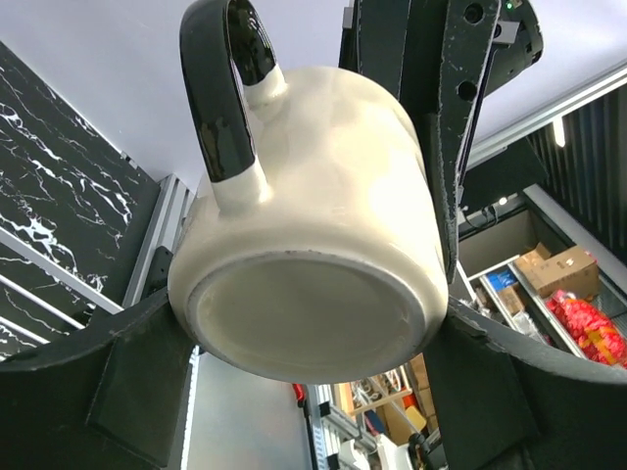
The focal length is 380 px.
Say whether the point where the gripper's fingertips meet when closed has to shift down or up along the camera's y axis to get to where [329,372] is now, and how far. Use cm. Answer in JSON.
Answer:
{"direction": "down", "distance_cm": 2.5}

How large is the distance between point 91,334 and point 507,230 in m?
4.68

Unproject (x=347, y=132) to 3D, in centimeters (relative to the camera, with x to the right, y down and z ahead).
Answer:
(0.9, -3.0, 10.7)

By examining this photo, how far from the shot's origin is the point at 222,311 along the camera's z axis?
0.11 metres

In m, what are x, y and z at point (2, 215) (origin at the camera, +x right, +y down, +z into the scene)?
(-0.323, -0.024, 0.391)

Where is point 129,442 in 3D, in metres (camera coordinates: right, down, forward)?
(-0.044, 0.048, 0.089)

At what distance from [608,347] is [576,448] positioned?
3.98 m

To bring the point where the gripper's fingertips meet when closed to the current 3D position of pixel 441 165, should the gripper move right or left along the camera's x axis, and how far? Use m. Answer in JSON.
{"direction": "right", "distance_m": 0.049}

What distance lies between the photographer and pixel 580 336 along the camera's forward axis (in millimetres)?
3257

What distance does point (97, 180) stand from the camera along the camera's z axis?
21.62 inches

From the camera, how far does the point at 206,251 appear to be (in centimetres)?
9.1

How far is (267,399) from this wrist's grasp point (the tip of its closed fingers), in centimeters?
58.9

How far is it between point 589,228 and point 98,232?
4591 millimetres

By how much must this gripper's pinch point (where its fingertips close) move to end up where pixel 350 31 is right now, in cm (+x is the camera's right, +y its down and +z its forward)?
(1.9, -11.7, 3.0)

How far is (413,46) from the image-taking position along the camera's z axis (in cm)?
16.1

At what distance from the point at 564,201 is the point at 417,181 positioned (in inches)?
188.53

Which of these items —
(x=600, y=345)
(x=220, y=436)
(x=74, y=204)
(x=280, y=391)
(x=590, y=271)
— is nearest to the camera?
(x=74, y=204)

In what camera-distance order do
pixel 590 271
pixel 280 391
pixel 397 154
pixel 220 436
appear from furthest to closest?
1. pixel 590 271
2. pixel 280 391
3. pixel 220 436
4. pixel 397 154

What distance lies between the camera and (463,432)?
0.335 feet

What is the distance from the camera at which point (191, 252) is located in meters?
0.09

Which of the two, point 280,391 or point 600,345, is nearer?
point 280,391

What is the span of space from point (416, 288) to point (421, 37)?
0.12 m

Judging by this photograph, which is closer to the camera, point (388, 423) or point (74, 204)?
point (74, 204)

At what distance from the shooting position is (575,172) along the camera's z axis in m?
3.84

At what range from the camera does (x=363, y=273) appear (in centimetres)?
9.1

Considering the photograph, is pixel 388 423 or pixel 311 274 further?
pixel 388 423

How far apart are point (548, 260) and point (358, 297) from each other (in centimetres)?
427.6
